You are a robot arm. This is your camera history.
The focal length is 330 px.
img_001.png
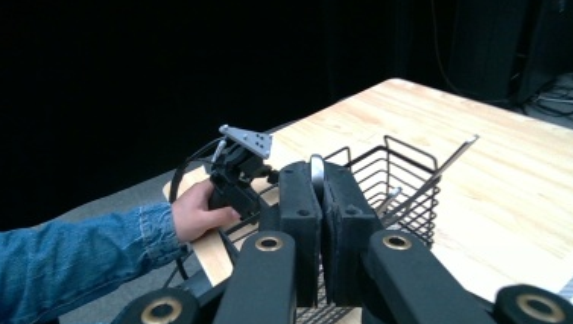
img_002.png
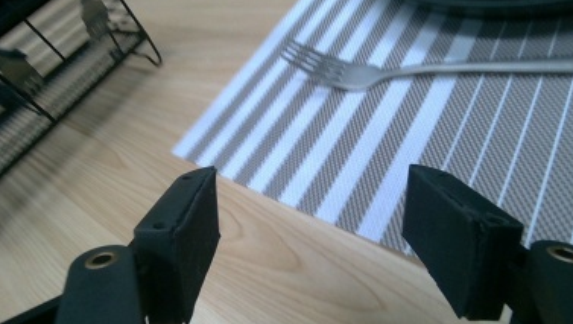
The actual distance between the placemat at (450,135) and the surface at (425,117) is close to 0.02 meters.
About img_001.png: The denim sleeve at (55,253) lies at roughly 0.39 meters from the camera.
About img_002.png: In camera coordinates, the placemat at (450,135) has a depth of 0.16 meters.
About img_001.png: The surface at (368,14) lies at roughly 1.62 meters from the camera.
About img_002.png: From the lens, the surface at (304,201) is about 0.17 meters away.
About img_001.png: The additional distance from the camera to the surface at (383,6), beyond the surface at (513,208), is 1.21 meters.
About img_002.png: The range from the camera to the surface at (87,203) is 0.22 meters.
